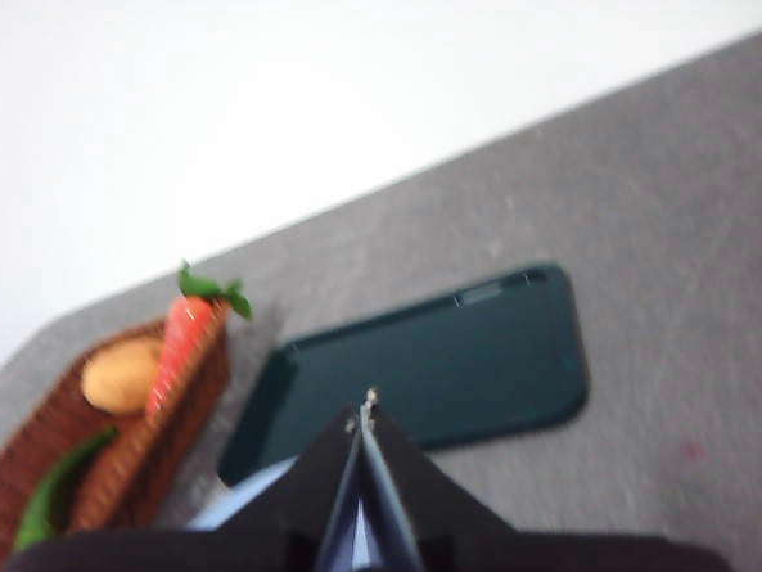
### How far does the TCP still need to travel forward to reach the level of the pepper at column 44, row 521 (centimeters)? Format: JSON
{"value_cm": 24.0}

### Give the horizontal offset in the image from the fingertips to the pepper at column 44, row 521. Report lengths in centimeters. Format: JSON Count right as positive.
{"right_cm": -23.5}

